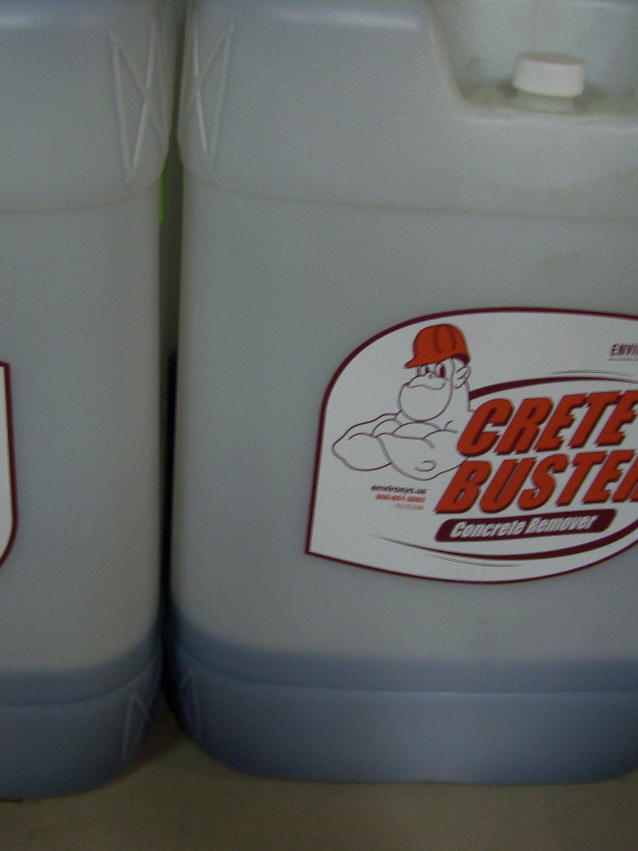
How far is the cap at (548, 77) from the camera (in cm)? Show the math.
Opposite edges: (514, 69), (585, 78)
Real size ~ 3.4 cm
Size in pixels = sqrt((585 - 514)**2 + (78 - 69)**2) = 72 px
Focal length ~ 1180 px
Depth = focal length * real size / size in pixels = 1180 * 3.4 / 72 = 55.7 cm
